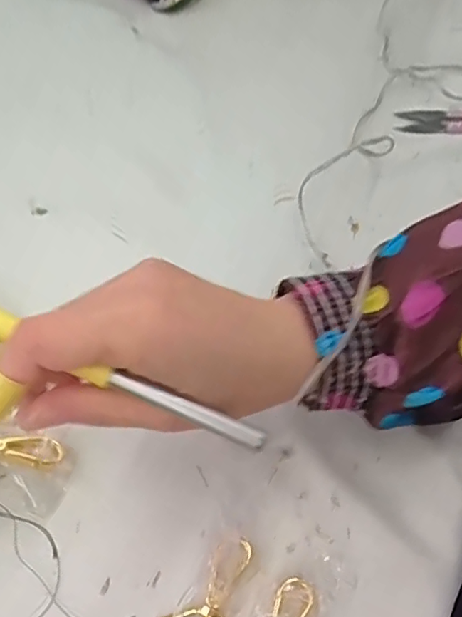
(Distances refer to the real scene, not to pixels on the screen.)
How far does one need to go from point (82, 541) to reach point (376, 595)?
0.499ft

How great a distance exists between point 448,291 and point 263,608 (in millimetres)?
164

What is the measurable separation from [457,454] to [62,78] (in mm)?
411

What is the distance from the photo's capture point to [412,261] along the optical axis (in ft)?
0.814

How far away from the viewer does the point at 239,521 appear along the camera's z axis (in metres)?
0.269

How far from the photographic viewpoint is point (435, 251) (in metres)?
0.242

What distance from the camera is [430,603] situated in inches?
9.44

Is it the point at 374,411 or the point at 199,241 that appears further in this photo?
the point at 199,241

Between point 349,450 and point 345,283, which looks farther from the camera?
point 349,450

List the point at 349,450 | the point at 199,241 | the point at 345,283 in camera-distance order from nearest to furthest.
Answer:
1. the point at 345,283
2. the point at 349,450
3. the point at 199,241

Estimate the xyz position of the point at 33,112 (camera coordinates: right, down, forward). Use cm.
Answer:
(-14.9, -13.7, 48.3)

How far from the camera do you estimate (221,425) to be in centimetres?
21.3

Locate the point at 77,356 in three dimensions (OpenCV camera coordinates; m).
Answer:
(-0.055, 0.020, 0.202)

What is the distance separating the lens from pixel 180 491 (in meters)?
0.279

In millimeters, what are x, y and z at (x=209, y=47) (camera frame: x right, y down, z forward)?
(-15, -190, 505)

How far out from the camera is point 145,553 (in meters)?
0.262

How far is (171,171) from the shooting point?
0.438 metres

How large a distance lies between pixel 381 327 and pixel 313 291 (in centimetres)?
3.3

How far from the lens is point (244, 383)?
224mm

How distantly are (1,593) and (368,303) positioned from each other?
224 millimetres

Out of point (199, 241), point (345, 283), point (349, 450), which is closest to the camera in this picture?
point (345, 283)

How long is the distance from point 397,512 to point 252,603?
0.089 meters
